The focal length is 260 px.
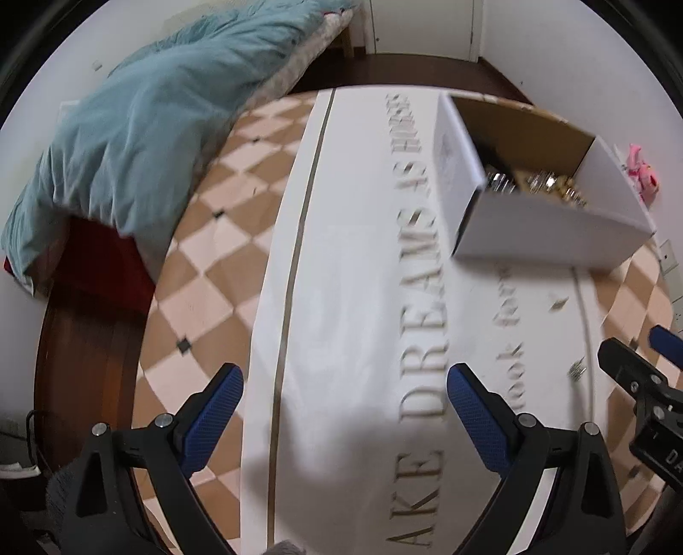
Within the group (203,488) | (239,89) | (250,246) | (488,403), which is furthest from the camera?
(239,89)

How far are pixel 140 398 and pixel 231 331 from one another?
10.8 cm

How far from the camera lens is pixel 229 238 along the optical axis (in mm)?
200

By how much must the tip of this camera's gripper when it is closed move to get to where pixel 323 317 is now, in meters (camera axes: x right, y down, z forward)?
(-0.012, -0.017, 0.033)

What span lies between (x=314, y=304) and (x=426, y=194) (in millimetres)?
124

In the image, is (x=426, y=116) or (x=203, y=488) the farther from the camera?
(x=426, y=116)

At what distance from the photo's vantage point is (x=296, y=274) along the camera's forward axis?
0.178 meters

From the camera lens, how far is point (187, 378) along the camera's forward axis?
156 mm

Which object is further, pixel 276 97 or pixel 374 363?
pixel 276 97

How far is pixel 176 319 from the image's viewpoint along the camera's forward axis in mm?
176

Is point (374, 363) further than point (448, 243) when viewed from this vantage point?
No

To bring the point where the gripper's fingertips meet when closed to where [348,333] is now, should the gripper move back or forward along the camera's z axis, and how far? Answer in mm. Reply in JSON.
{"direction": "forward", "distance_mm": 27}

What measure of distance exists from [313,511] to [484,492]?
0.103 m

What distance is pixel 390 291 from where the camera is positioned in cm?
16.5

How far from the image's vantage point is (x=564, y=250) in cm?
13.5

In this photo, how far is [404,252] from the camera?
17.5cm

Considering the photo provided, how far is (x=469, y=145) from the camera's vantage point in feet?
0.388

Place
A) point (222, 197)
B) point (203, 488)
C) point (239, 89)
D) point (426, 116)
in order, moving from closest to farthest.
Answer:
point (203, 488) < point (222, 197) < point (426, 116) < point (239, 89)

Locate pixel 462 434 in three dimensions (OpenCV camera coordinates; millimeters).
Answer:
(69, 84, 123)

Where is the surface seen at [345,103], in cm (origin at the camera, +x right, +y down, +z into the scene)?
(0.4, -24.0, 27.5)

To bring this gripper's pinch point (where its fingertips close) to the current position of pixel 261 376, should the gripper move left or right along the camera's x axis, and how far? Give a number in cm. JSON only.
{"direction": "left", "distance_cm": 5.0}

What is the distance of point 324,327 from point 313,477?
9.4 cm

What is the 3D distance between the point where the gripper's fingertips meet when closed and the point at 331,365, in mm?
23

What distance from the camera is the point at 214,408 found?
81 millimetres

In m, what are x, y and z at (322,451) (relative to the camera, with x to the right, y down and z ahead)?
(-0.011, 0.092, 0.130)

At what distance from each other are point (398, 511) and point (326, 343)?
0.115 metres

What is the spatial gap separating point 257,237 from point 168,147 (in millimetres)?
145
